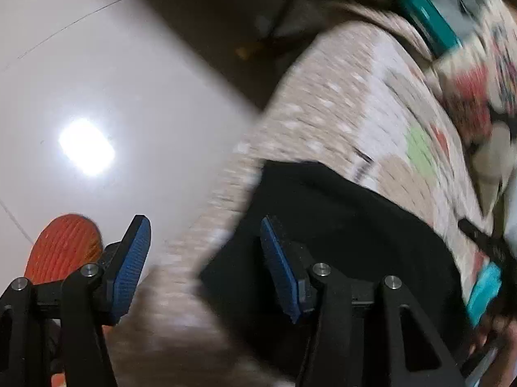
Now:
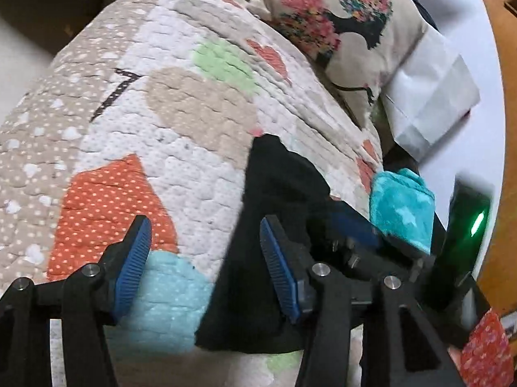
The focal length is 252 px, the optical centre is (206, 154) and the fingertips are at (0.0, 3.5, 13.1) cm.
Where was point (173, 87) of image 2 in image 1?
[395, 178]
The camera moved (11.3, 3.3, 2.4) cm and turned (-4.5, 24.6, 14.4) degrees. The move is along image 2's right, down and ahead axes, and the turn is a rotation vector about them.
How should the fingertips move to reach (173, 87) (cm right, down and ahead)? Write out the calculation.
Match in image 1: (395, 178)
Lens distortion: too large to triangulate
Depth ≈ 22.5 cm
Right of the camera = (x − centre x) × depth ÷ focal length = (173 − 206) × 22.5 ÷ 252 = -2.9 cm
Down from the camera = (y − centre y) × depth ÷ focal length = (87 − 154) × 22.5 ÷ 252 = -6.0 cm
From the fingertips = (right, down, depth) − fingertips = (-2.9, -6.0, 22.5) − (0.0, 3.5, 13.1) = (-2.9, -9.5, 9.4) cm
Between the fingers? no
